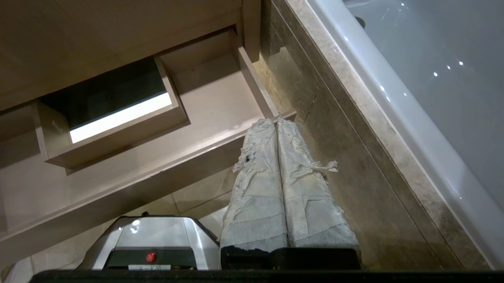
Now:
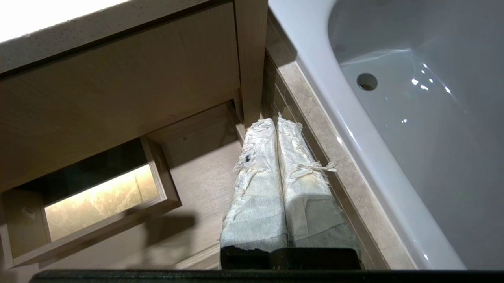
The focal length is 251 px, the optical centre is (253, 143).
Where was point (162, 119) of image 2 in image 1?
[175, 34]
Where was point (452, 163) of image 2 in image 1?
[433, 89]
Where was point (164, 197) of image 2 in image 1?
[176, 105]
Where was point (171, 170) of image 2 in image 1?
[181, 96]
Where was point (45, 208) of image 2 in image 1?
[70, 130]
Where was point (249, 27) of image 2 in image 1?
out of view
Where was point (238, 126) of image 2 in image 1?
[240, 49]
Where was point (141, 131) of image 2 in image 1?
[157, 45]
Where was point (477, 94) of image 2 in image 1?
[455, 28]
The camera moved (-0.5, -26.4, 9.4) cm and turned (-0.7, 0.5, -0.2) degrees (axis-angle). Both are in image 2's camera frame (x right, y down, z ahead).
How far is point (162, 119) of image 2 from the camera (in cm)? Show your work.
In image 1: (175, 34)
Lens distortion: small
Without the rotation = (175, 34) rotated by (0.7, -0.5, 0.2) degrees = (173, 30)
Disparity in y = 30 - 119 = -89 px
Pixels from centre = 30 - 143 = -113 px
Depth = (focal length * move down - pixels from centre * move ahead) / disparity = (251 * (-26.4) - (-113) * 9.4) / (-89) = (-6626.4 - (-1062.2)) / (-89) = -5564.2 / (-89) = 62.5 cm
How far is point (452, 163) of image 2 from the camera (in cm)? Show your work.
In image 1: (433, 89)
Lens distortion: small
Without the rotation = (433, 89) rotated by (0.7, -0.5, 0.2) degrees = (430, 87)
Disparity in y = 87 - 163 = -76 px
Pixels from centre = 87 - 143 = -56 px
Depth = (focal length * move down - pixels from centre * move ahead) / disparity = (251 * (-26.4) - (-56) * 9.4) / (-76) = (-6626.4 - (-526.4)) / (-76) = -6100 / (-76) = 80.3 cm
